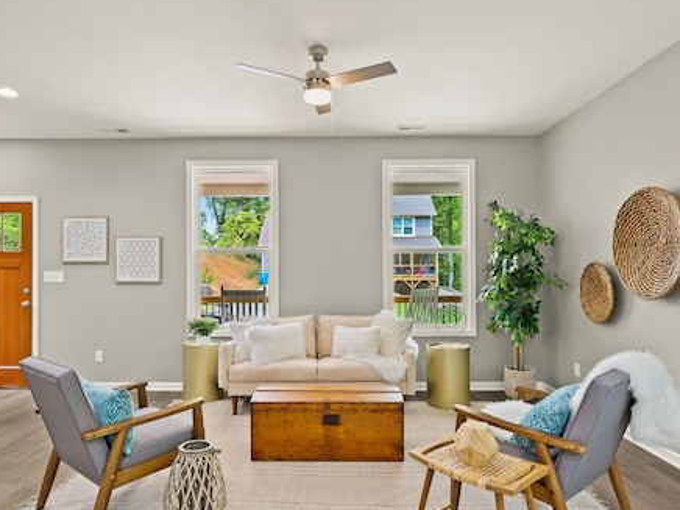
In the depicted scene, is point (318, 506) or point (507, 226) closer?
point (318, 506)

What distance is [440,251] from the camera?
560cm

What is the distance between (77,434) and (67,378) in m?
0.27

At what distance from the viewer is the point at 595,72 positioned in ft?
12.7

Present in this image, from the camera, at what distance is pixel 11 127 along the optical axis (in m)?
5.10

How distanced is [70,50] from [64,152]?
246 centimetres

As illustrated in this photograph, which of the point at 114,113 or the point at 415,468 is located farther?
the point at 114,113

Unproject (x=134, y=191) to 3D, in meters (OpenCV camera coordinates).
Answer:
(-2.28, -0.70, 5.52)

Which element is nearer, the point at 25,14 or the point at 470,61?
the point at 25,14

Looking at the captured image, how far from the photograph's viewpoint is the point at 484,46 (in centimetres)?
340

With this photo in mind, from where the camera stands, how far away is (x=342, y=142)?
5.55 meters

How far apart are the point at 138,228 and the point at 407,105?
3.18 meters

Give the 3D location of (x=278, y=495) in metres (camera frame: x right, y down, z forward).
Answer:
(-0.36, 1.38, 2.80)

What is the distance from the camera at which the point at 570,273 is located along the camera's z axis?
485 cm

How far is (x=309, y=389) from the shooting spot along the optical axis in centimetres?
375

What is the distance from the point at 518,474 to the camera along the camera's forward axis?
2.02 m

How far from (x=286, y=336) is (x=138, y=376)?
77.0 inches

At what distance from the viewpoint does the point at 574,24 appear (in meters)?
3.12

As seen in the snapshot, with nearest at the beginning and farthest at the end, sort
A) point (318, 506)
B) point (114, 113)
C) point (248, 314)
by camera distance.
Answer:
point (318, 506) → point (114, 113) → point (248, 314)

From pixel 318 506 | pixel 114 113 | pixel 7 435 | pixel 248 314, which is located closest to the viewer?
pixel 318 506

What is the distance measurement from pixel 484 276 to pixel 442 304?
1.82ft

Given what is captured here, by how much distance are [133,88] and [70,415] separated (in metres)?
2.82

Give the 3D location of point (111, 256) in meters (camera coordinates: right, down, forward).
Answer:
(-2.53, 0.02, 5.48)
